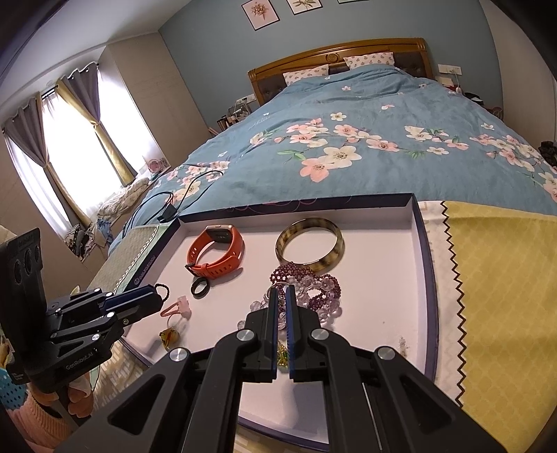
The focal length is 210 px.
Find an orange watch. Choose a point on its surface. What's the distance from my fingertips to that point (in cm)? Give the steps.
Where the fingertips would meet: at (281, 300), depth ≈ 12.9 cm
Orange watch: at (215, 233), depth ≈ 24.0 cm
Forward = object depth - fingertip depth = 24.0 - 12.9 = 11.1 cm
Right of the fingertips ≈ -7.5 cm
Down from the fingertips ≈ -4.5 cm
Straight-line distance = √(forward² + right² + down²) = √(11.1² + (-7.5)² + (-4.5)²) = 14.1 cm
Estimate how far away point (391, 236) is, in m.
0.172
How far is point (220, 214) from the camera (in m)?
0.255
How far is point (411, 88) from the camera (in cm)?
93.1
